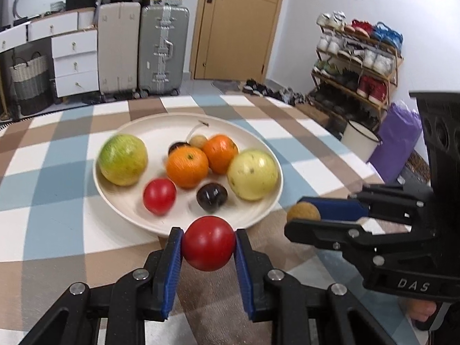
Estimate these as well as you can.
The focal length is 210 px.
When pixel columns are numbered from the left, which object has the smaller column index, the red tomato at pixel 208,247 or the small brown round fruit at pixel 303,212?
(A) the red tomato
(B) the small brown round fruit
(A) the red tomato

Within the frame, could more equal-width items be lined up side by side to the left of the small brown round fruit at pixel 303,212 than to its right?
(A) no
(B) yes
(B) yes

